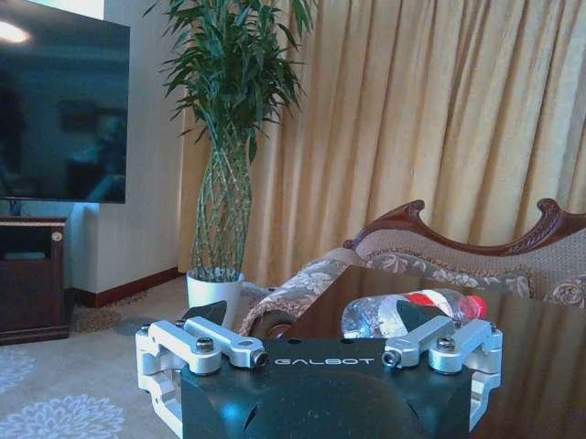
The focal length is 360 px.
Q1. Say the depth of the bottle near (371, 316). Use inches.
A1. 14.4 inches.

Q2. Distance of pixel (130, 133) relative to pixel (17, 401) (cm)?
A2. 156.9 centimetres.

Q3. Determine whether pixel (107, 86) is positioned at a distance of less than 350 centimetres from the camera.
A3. Yes.

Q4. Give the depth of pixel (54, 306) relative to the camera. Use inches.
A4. 72.2 inches.

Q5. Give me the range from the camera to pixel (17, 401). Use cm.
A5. 138.9 centimetres.

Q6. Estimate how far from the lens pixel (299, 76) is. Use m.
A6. 2.435 metres.

